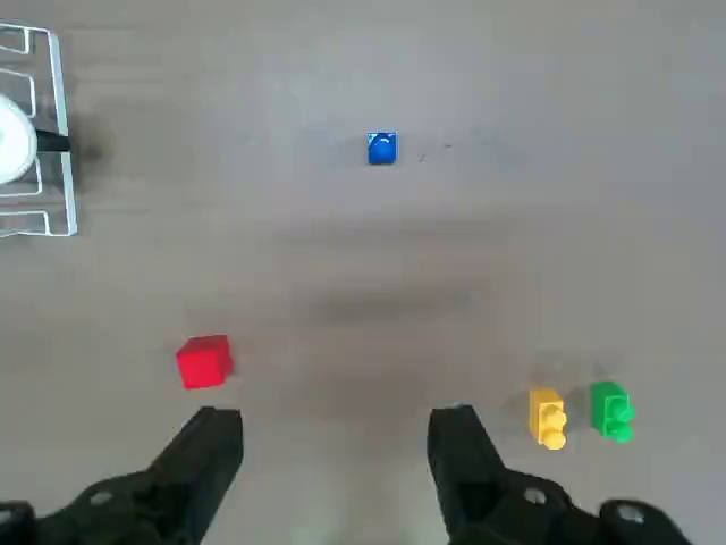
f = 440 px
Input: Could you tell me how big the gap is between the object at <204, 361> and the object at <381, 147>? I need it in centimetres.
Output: about 28.1 centimeters
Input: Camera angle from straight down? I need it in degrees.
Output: about 14 degrees
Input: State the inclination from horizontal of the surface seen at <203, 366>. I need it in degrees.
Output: about 2 degrees
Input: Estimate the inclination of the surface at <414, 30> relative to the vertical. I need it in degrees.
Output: about 90 degrees
